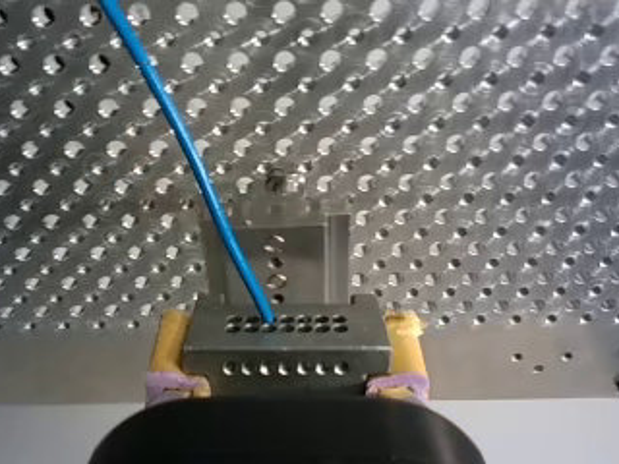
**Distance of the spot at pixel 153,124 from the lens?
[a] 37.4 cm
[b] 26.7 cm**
[b] 26.7 cm

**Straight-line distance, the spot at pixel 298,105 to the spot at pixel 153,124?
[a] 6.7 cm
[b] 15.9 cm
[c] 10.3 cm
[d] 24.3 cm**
[a] 6.7 cm

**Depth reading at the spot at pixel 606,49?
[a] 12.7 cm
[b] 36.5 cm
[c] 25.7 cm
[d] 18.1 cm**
[c] 25.7 cm

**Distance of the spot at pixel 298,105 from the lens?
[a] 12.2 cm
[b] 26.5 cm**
[b] 26.5 cm

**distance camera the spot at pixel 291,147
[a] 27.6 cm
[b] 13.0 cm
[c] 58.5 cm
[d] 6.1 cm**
[a] 27.6 cm

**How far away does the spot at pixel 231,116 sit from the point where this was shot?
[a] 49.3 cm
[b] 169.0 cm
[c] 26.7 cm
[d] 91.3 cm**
[c] 26.7 cm

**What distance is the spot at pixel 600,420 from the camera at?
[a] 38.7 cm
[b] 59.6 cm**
[a] 38.7 cm

